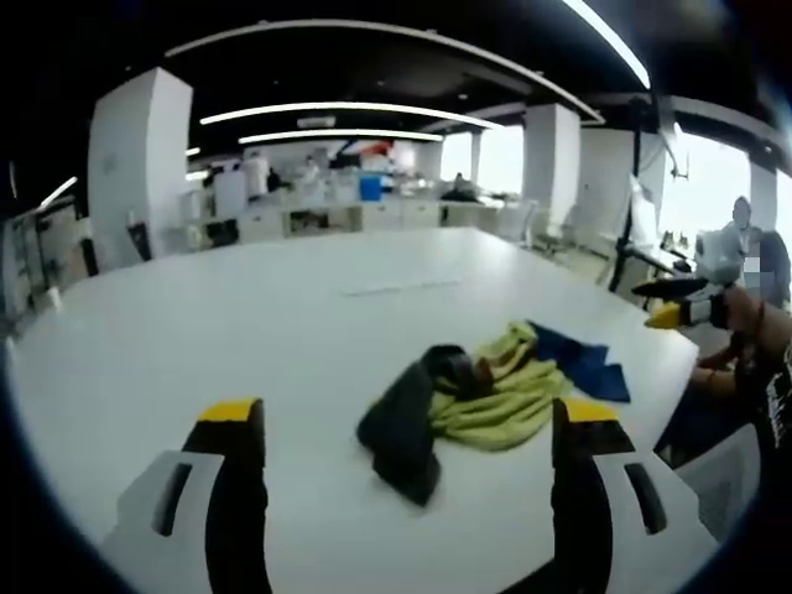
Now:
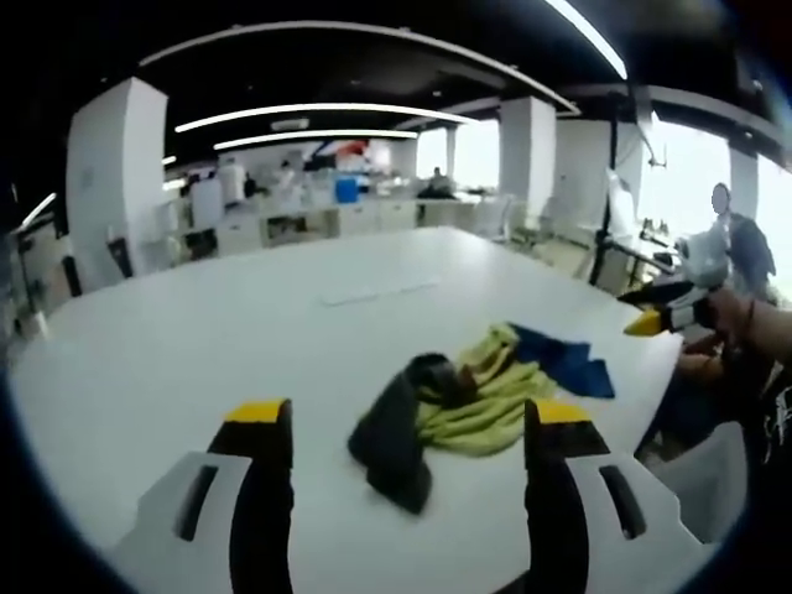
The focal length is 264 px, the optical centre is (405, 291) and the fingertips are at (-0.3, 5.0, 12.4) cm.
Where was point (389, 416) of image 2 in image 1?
[403, 404]
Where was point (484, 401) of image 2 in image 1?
[500, 395]
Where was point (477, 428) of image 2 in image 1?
[491, 422]
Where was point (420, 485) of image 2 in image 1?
[428, 477]
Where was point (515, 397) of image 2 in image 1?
[531, 394]
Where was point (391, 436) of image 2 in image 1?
[406, 423]
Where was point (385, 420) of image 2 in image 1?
[400, 406]
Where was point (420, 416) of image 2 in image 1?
[433, 406]
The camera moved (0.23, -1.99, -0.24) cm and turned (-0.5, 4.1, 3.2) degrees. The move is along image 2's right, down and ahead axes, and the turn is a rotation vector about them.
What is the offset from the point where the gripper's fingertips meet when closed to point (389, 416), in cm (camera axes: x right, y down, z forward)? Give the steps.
Same point in image 1: (403, 404)
Lens distortion: too large to triangulate
Depth ≈ 25.3 cm
Right of the camera ≈ -1.6 cm
Down from the camera ≈ 13.0 cm
Offset = (right, down, depth) - fingertips = (-1.6, 13.0, 25.3) - (-0.3, 5.0, 12.4) = (-1.3, 8.0, 12.9) cm
Would the fingertips close on that exact spot? no
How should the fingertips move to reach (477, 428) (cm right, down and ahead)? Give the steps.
Same point in image 1: (491, 422)
Lens distortion: too large to triangulate
Depth ≈ 27.3 cm
Right of the camera ≈ 8.5 cm
Down from the camera ≈ 16.1 cm
Offset = (right, down, depth) - fingertips = (8.5, 16.1, 27.3) - (-0.3, 5.0, 12.4) = (8.8, 11.1, 14.9) cm
Would the fingertips close on that exact spot? no
